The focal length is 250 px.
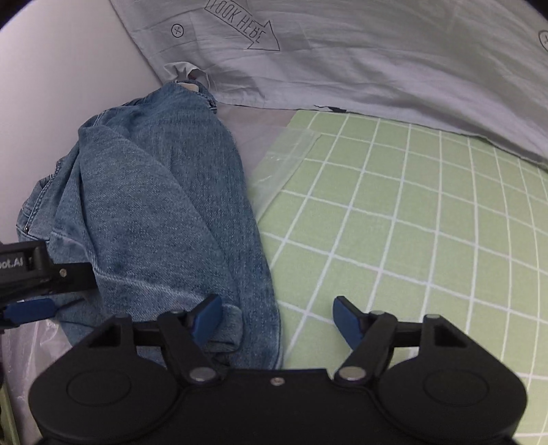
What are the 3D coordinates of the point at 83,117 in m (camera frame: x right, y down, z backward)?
(-0.293, -0.177, -0.266)

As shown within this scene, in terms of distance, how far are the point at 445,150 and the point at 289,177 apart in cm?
17.3

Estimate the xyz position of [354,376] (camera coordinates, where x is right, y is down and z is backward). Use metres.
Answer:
(0.018, 0.034, -0.053)

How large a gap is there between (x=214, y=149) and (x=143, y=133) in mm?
70

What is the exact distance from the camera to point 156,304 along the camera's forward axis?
130mm

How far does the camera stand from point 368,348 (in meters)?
0.067

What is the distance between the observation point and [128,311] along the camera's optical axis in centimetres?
12.8

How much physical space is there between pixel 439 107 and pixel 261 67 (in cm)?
24.2

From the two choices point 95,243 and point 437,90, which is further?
point 437,90

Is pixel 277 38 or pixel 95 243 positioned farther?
pixel 277 38

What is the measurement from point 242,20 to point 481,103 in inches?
12.97

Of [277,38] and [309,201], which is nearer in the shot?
[309,201]

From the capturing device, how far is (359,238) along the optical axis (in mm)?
184

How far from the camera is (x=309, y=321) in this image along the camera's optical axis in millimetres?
158

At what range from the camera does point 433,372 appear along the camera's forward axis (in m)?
0.049

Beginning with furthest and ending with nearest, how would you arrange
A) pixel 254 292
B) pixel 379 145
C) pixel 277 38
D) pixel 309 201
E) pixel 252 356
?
pixel 277 38 > pixel 379 145 > pixel 309 201 > pixel 254 292 > pixel 252 356

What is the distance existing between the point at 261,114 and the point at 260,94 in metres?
0.040

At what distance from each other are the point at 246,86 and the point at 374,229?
27.8cm

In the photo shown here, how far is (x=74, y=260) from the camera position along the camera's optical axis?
4.96 inches

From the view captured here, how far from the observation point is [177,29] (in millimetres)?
288

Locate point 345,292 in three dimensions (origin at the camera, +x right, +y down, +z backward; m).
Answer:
(0.044, 0.038, -0.164)

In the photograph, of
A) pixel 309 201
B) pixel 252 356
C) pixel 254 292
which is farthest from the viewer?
pixel 309 201

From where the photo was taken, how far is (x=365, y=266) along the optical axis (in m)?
0.172
